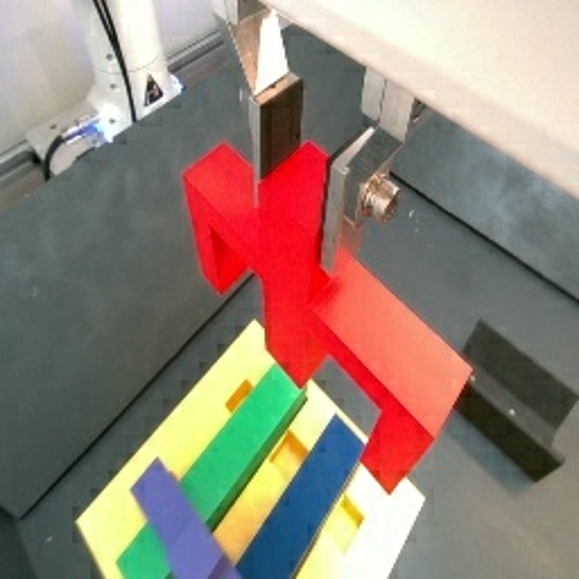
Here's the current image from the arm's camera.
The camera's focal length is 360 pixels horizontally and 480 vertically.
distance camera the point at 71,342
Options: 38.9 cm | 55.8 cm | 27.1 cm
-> 38.9 cm
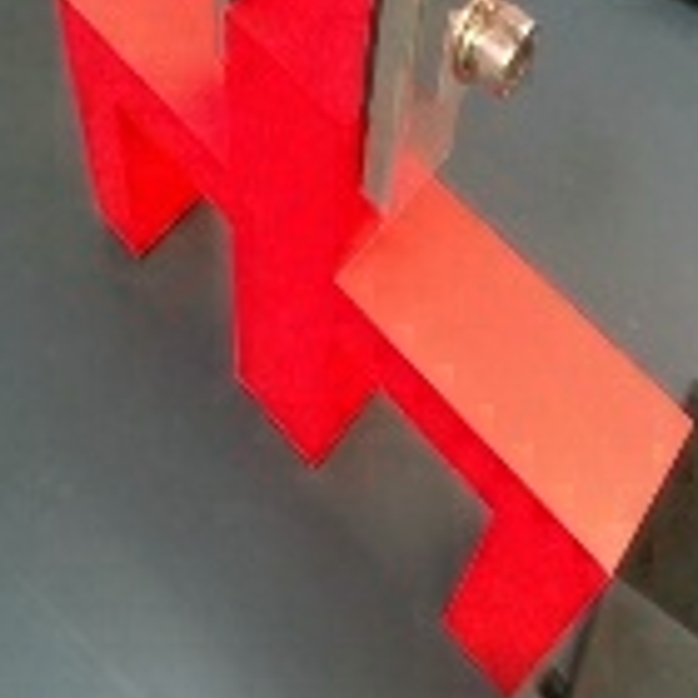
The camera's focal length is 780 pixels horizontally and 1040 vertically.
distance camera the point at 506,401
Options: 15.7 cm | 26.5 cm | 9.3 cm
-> 15.7 cm
